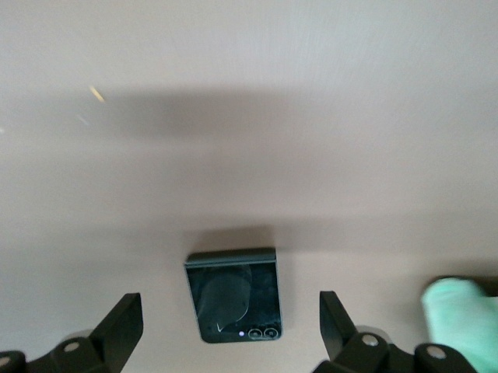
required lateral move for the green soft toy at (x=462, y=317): right
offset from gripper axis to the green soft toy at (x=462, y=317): right 16 cm, then down 4 cm
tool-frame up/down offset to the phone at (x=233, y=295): down 4 cm
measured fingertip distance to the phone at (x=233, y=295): 8 cm
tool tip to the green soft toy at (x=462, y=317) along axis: 4 cm
